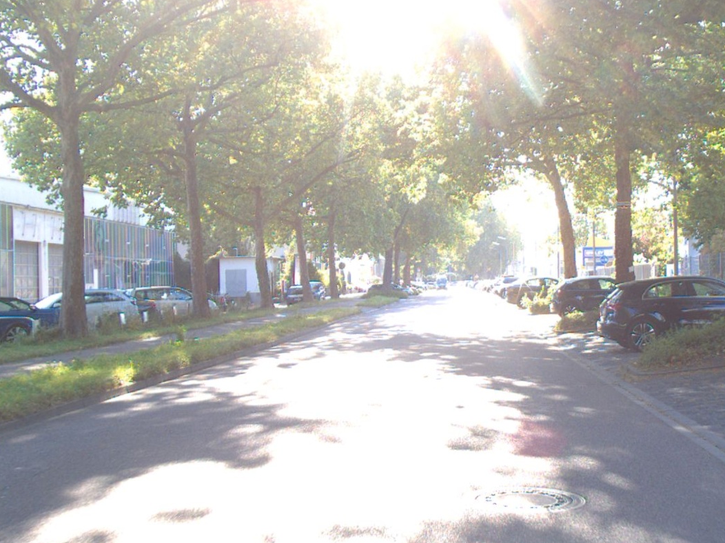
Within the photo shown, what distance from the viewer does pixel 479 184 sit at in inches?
1615

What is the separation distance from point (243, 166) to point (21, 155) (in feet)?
46.0

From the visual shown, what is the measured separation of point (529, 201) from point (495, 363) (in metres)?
33.6

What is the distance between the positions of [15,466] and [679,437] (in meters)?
5.97

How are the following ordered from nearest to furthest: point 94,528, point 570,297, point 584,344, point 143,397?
point 94,528 < point 143,397 < point 584,344 < point 570,297

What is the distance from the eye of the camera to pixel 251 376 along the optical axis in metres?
18.5

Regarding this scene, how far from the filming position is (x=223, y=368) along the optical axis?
20879mm

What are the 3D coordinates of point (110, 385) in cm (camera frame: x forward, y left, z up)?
(1683, 366, -159)

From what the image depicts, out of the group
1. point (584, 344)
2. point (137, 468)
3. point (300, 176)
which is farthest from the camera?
point (300, 176)

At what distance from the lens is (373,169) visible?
206ft

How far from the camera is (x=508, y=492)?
7.73 metres

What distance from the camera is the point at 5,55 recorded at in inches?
1202

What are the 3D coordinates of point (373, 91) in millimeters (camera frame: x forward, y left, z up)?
(48262, -500, 7408)

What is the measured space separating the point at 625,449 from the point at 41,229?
2453 inches

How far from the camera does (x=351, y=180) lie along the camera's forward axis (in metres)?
68.4

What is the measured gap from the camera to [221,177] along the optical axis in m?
57.2

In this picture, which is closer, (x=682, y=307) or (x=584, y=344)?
(x=682, y=307)

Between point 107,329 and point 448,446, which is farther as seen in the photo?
point 107,329

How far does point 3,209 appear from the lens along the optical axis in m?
62.4

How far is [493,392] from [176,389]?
509 cm

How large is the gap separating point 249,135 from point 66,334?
18.8m

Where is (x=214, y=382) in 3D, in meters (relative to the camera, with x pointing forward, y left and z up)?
(17.77, 2.28, -1.65)

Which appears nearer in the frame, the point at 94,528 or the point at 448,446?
the point at 94,528
